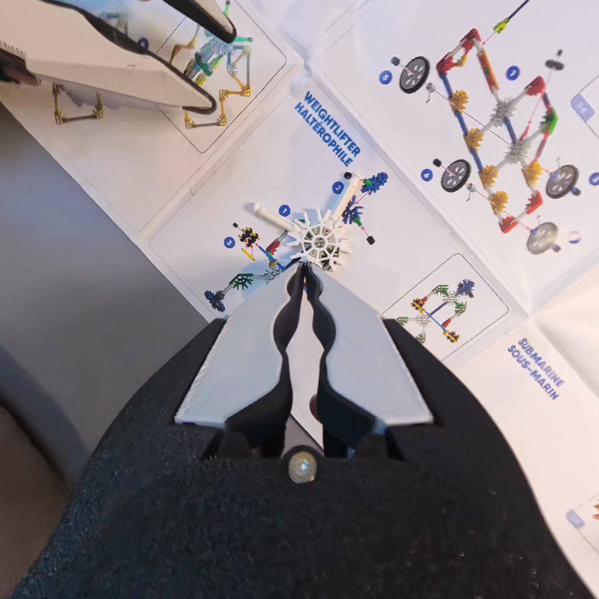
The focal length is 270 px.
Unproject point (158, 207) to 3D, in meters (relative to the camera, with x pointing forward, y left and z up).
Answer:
(0.165, 0.086, 0.057)

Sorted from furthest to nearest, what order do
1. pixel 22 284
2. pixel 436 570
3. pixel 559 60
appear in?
pixel 22 284 > pixel 559 60 > pixel 436 570

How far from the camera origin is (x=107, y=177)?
16.5 centimetres

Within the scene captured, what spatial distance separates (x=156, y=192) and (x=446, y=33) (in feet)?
0.595

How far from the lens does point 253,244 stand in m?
0.162

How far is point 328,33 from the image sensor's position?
0.461 ft

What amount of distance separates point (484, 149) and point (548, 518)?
22.5cm

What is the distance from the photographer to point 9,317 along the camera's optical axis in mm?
185

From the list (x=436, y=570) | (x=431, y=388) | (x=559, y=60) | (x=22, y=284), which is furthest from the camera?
(x=22, y=284)

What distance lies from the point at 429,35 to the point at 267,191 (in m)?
0.117

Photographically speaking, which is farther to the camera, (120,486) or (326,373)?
(326,373)

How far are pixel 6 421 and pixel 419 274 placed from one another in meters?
0.272

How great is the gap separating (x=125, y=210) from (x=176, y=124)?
0.060m

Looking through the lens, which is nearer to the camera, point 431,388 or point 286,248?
point 431,388

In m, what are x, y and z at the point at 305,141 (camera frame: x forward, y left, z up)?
(0.151, -0.004, 0.091)

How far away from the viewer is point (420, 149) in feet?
0.475

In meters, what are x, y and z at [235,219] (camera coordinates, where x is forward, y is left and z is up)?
(0.161, 0.038, 0.049)

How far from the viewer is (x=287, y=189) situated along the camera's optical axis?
0.511 ft

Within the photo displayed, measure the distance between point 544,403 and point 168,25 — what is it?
12.05 inches

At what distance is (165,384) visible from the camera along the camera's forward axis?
2.88 inches

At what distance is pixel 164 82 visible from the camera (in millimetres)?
111

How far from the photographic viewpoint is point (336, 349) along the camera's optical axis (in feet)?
0.273
